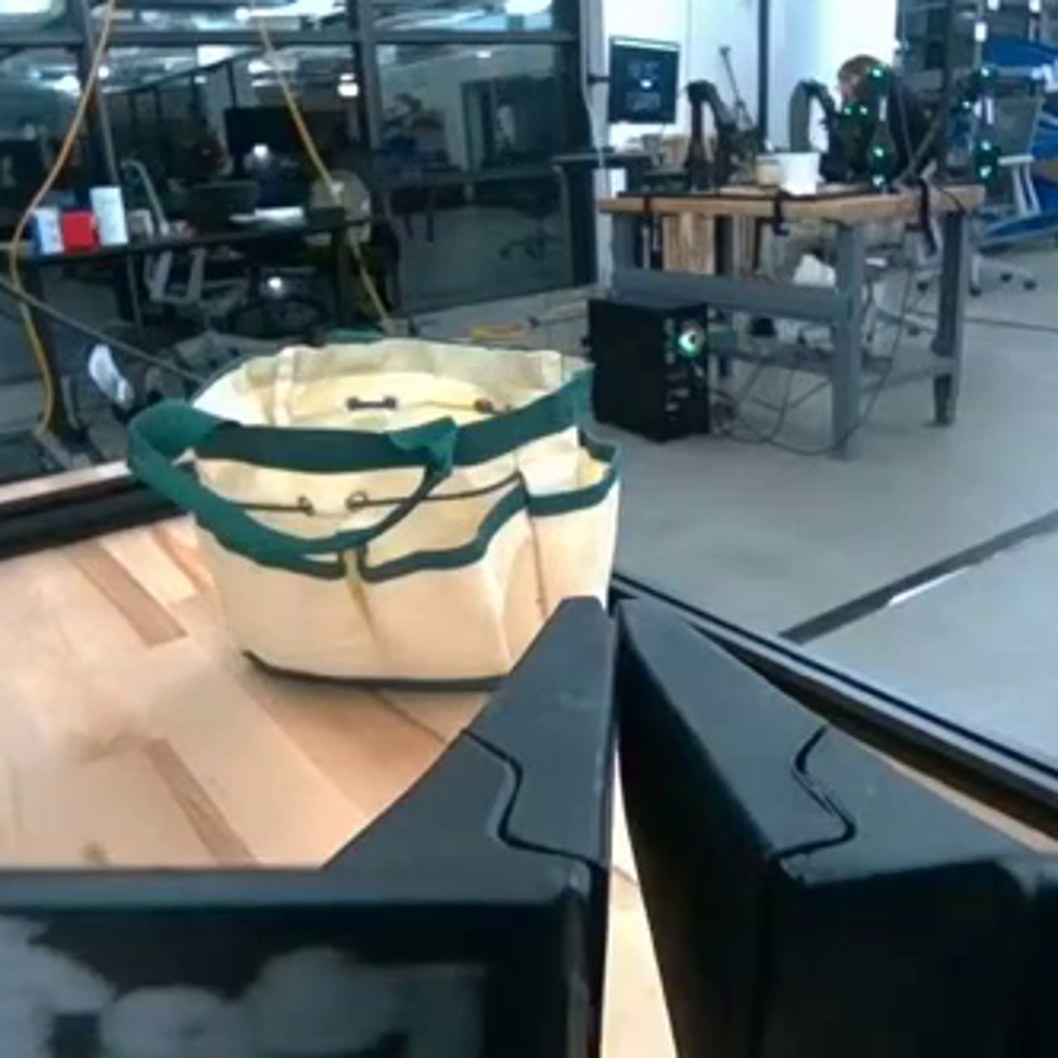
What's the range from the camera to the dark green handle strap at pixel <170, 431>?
I'd say 0.463 m.

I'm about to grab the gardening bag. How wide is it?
The gardening bag: about 0.190 m.

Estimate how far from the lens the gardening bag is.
That's 0.433 m.

